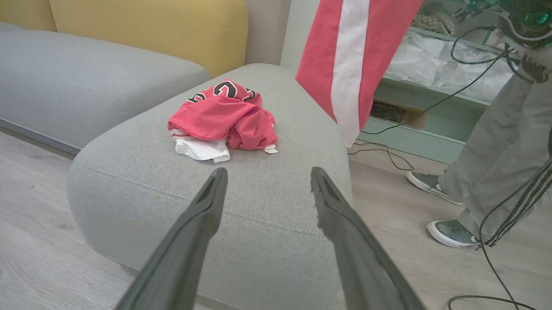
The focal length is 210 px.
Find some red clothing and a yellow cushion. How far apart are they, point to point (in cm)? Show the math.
Red clothing: pixel (223, 113), depth ≈ 36.5 cm
Yellow cushion: pixel (190, 29), depth ≈ 100.4 cm
Difference in the image plane ≈ 59.9 cm
Depth difference = 100.4 − 36.5 = 63.9 cm
Straight-line distance = √(difference in the image plane² + depth difference²) = √(59.9² + 63.9²) = 87.6 cm
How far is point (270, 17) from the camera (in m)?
1.142
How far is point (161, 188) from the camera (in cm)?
34.6
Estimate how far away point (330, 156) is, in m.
0.478
